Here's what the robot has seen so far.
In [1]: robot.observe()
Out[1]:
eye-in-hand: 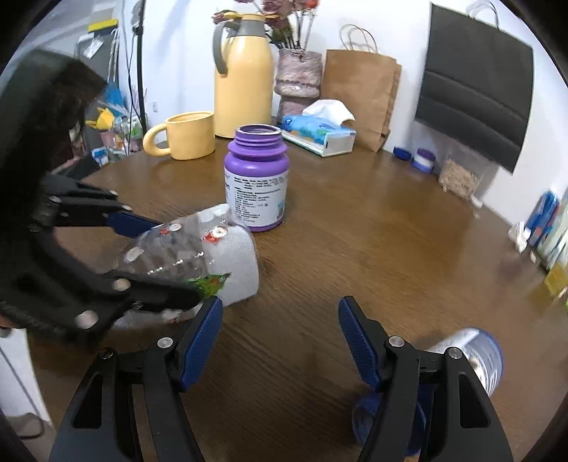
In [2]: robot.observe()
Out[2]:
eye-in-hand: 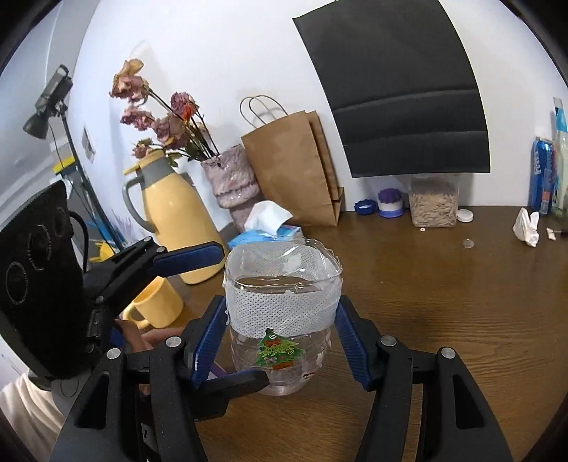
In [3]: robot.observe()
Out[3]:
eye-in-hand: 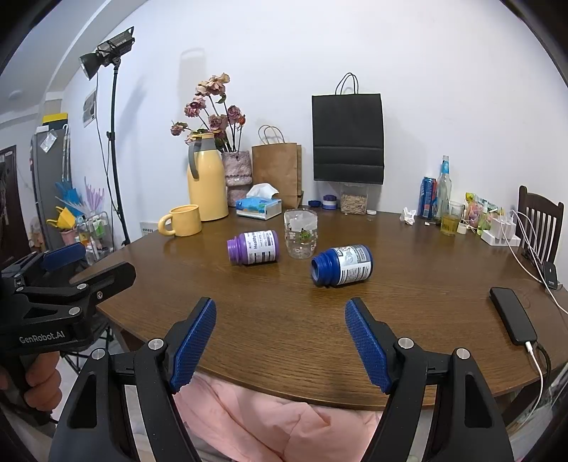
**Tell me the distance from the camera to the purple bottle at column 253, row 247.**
approximately 16.2 inches

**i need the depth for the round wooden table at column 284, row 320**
approximately 11.5 inches

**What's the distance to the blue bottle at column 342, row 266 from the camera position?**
approximately 13.1 inches

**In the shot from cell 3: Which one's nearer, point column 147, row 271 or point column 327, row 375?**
point column 327, row 375

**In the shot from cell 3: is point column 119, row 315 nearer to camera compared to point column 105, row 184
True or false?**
true

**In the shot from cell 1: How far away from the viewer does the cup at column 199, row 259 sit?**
approximately 4.6 inches

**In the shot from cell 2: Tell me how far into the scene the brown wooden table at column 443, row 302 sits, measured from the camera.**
approximately 8.6 inches

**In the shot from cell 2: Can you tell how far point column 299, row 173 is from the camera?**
approximately 18.5 inches

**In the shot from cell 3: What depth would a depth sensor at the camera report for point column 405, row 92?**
approximately 23.8 inches

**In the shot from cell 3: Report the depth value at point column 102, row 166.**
approximately 51.4 inches

